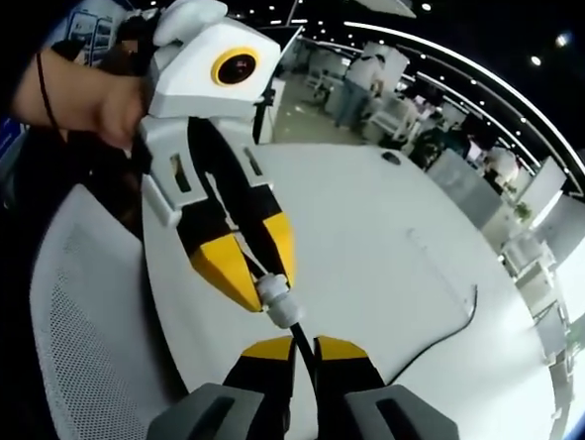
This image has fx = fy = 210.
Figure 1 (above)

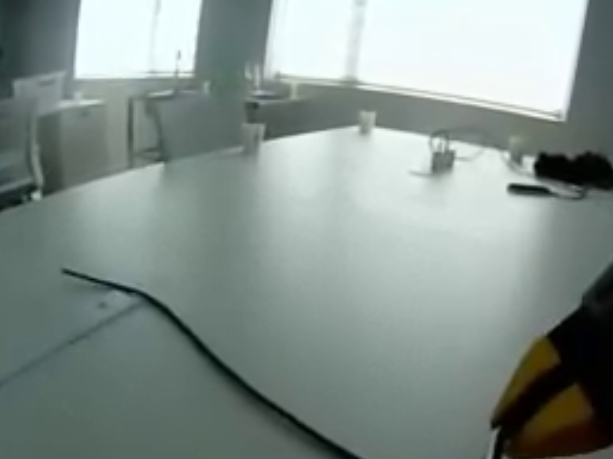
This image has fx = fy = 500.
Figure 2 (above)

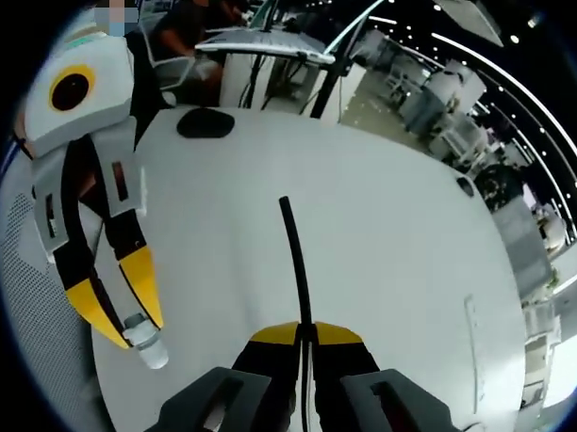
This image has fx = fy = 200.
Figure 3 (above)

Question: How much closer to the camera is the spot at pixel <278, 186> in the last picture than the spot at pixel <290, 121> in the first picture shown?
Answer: 262 cm

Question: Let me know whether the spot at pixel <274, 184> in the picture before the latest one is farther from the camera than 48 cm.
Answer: Yes

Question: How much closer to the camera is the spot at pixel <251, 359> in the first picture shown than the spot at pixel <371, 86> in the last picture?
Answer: 346 cm

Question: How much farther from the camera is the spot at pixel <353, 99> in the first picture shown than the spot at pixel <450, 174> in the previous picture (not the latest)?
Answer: 156 cm

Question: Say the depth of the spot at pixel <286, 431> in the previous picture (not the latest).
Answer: 39 cm

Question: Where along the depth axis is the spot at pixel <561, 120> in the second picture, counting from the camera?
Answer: 207 cm

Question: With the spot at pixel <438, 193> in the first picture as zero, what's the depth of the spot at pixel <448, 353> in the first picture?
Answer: -54 cm

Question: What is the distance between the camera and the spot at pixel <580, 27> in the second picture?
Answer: 192 cm

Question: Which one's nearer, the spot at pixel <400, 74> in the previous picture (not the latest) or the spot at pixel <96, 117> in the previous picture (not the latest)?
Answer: The spot at pixel <400, 74> in the previous picture (not the latest)

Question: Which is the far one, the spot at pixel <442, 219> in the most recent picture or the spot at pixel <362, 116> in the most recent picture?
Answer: The spot at pixel <362, 116> in the most recent picture

